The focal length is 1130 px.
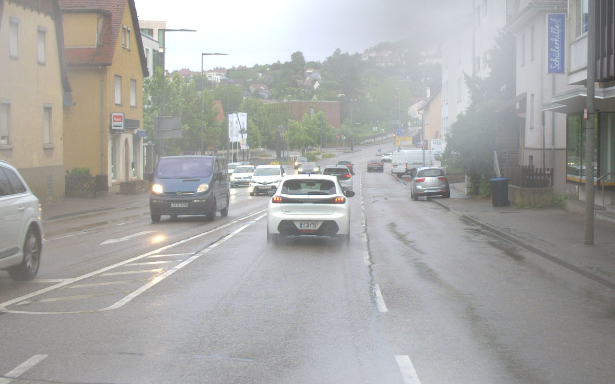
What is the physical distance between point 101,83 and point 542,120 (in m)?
21.3

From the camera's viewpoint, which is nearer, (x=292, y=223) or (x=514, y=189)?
(x=292, y=223)

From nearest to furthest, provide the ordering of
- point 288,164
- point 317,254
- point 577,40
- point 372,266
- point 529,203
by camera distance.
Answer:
point 372,266 < point 317,254 < point 577,40 < point 529,203 < point 288,164

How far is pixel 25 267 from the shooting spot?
1494cm

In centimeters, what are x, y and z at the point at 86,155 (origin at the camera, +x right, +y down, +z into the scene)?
(-1077, -175, 5483)

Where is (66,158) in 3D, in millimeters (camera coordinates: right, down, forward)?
(-9741, -1354, 45463)

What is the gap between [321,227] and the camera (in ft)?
71.6

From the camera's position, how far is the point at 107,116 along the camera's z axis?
54.7m

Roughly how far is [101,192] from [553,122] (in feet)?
72.9

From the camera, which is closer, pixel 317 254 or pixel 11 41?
pixel 317 254

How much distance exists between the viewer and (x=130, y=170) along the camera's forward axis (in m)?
57.7

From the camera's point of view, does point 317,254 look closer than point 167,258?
No

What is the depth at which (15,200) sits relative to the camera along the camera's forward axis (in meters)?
14.2

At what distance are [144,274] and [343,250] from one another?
576cm

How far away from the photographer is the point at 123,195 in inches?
2175

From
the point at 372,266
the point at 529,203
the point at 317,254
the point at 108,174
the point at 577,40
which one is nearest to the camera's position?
the point at 372,266

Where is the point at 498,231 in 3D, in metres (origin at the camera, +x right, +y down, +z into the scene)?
(4.92, 1.01, 29.03)

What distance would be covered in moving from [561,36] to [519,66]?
659 inches

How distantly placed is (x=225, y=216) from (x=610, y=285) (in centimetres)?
1862

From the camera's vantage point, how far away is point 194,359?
30.8ft

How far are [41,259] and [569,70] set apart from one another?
25342 mm

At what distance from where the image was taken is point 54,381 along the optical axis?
27.5ft

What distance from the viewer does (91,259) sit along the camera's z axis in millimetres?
19372
